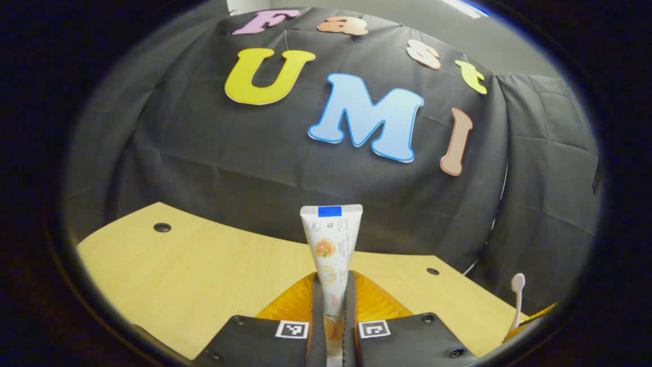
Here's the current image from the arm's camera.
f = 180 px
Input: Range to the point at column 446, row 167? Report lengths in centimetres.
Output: It's 61.9 centimetres away.
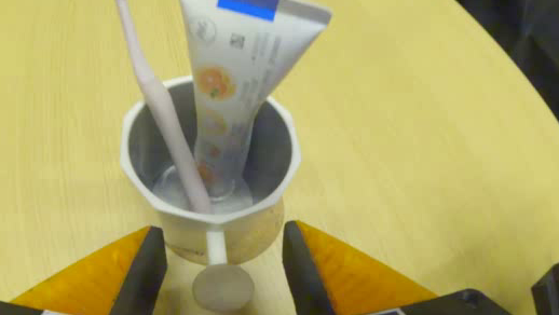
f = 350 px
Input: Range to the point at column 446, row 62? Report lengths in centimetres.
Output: It's 40.0 centimetres away.
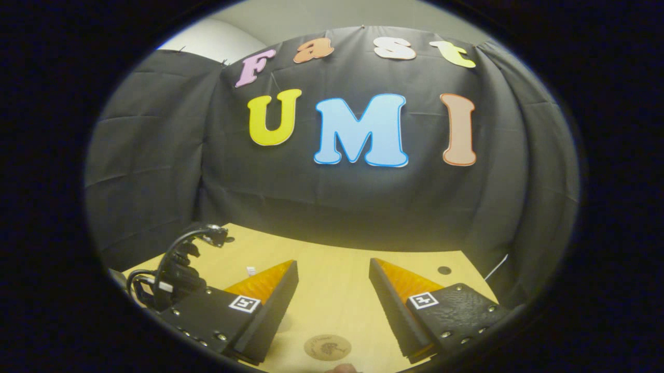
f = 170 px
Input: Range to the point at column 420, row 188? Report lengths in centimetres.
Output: It's 52.1 centimetres away.
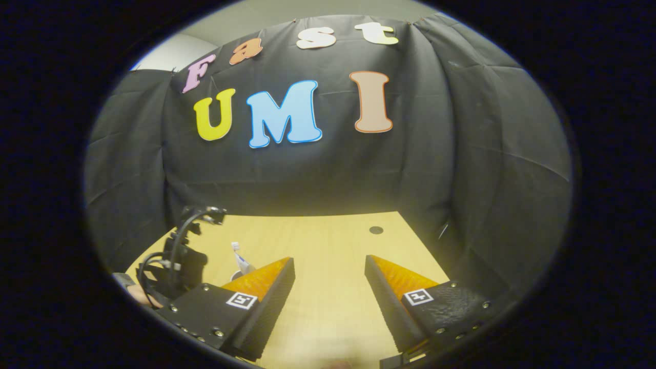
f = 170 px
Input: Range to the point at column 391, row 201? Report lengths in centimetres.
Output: It's 69.5 centimetres away.
